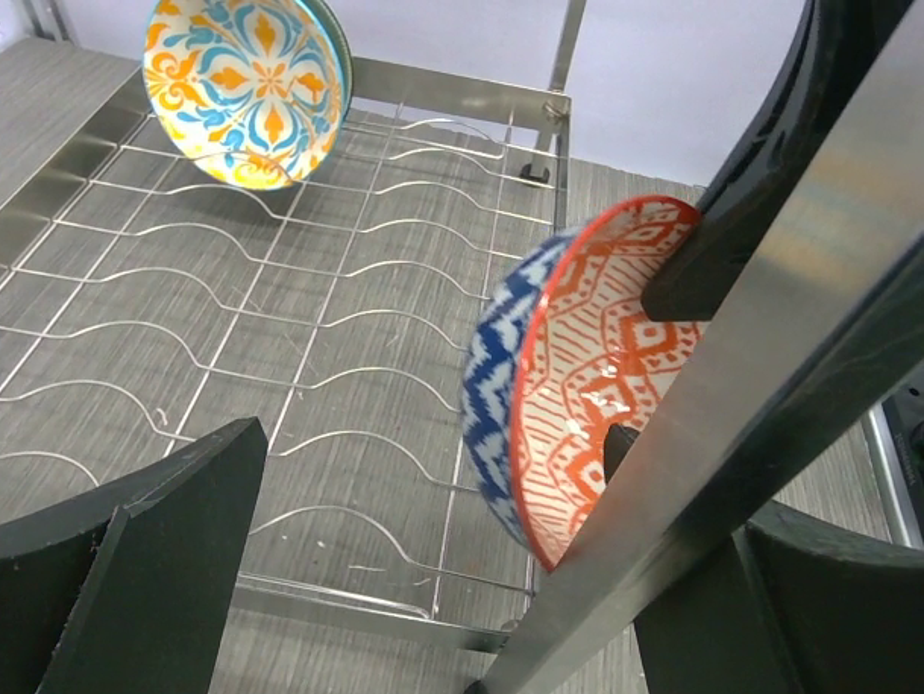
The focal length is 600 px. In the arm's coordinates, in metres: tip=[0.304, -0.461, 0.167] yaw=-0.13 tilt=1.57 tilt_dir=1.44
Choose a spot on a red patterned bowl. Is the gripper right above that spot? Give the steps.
Red patterned bowl: at (598, 365)
Going straight down, the gripper lands at: (404, 613)
Gap right in the image ~ 0.063 m
Gap up in the image ~ 0.055 m
Image right, in the arm's axes = (cos(yaw), sin(yaw)) = (cos(-0.13), sin(-0.13)) = (0.992, -0.130)
Image up, in the arm's axes = (-sin(yaw), cos(yaw)) = (0.130, 0.992)
Move = gap right * image right + gap up * image up = 0.063 * (0.992, -0.130) + 0.055 * (0.130, 0.992) = (0.070, 0.046) m
New position = tip + move = (0.304, -0.461) + (0.070, 0.046) = (0.374, -0.415) m
Distance to move = sqrt(0.070**2 + 0.046**2) = 0.084 m
Lined up (within 0.02 m)? 0.084 >= 0.02, so no
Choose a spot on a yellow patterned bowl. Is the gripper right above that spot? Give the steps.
Yellow patterned bowl: at (248, 84)
Going straight down, the gripper lands at: (404, 613)
Gap right in the image ~ -0.113 m
Gap up in the image ~ 0.289 m
Image right, in the arm's axes = (cos(yaw), sin(yaw)) = (cos(-0.13), sin(-0.13)) = (0.992, -0.130)
Image up, in the arm's axes = (-sin(yaw), cos(yaw)) = (0.130, 0.992)
Move = gap right * image right + gap up * image up = -0.113 * (0.992, -0.130) + 0.289 * (0.130, 0.992) = (-0.075, 0.301) m
New position = tip + move = (0.304, -0.461) + (-0.075, 0.301) = (0.229, -0.160) m
Distance to move = sqrt((-0.075)**2 + 0.301**2) = 0.310 m
Lined up (within 0.02 m)? 0.310 >= 0.02, so no
